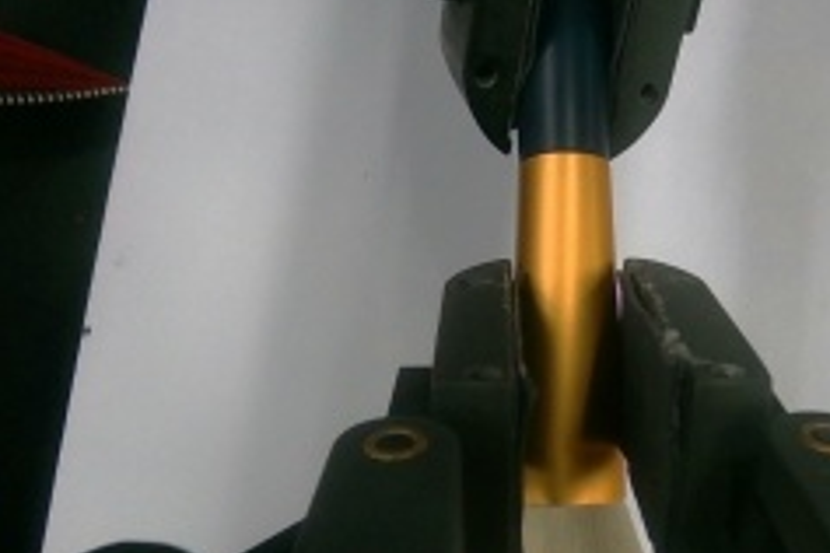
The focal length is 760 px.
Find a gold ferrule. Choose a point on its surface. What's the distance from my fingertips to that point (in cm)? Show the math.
Where the fingertips would meet: pixel (573, 394), depth ≈ 11.2 cm
Gold ferrule: pixel (562, 243), depth ≈ 9.5 cm
Ahead = object depth - fingertip depth = 9.5 - 11.2 = -1.7 cm
Right of the fingertips ≈ -0.3 cm
Down from the fingertips ≈ -2.0 cm
Total distance = √(ahead² + right² + down²) = √((-1.7)² + (-0.3)² + (-2.0)²) = 2.6 cm
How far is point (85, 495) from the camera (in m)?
0.185
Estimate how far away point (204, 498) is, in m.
0.182
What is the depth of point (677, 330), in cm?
8.3
